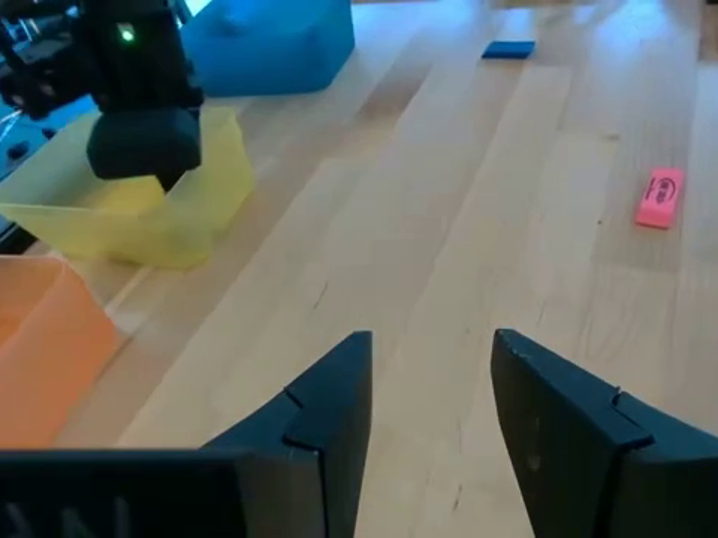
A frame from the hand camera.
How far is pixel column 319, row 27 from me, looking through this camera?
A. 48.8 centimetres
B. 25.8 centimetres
A
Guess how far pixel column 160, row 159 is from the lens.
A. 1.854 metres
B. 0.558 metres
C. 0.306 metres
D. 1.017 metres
C
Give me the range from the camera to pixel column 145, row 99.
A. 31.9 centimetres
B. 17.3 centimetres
A
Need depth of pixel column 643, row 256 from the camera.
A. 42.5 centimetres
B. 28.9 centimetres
B
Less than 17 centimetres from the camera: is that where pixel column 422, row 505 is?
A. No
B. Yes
A
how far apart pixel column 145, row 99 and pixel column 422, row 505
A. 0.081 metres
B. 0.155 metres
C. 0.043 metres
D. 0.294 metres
D
